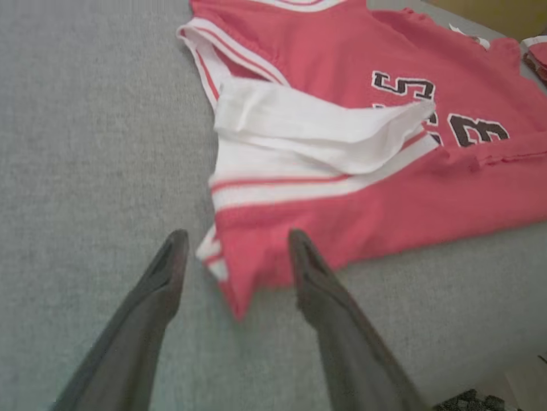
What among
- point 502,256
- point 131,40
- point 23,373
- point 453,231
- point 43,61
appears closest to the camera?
point 23,373

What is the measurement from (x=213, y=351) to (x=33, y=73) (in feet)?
0.562

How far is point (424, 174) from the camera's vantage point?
0.640 feet

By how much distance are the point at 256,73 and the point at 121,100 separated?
0.281 ft

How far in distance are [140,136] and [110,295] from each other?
0.082 meters

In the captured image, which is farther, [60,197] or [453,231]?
[453,231]

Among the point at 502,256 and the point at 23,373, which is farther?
the point at 502,256

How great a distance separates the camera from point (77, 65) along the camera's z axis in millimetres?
145

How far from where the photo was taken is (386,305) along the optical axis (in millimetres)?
161

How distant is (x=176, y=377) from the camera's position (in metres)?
0.107

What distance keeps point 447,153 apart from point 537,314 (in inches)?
5.51

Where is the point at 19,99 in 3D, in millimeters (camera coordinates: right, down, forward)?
(-129, -55, 125)

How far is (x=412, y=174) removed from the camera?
0.190 m

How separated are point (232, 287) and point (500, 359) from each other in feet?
0.620

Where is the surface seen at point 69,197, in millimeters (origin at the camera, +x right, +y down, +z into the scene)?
(-93, -4, 115)

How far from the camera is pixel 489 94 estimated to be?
0.988 feet

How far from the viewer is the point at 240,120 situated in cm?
15.0

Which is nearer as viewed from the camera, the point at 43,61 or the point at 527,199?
the point at 43,61

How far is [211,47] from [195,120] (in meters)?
0.063

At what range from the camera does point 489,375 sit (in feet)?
0.580

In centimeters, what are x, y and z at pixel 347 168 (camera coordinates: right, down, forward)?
(4.2, -2.1, 16.5)

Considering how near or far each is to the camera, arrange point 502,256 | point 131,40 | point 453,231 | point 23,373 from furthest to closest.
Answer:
point 502,256
point 453,231
point 131,40
point 23,373

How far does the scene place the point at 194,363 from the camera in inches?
4.41
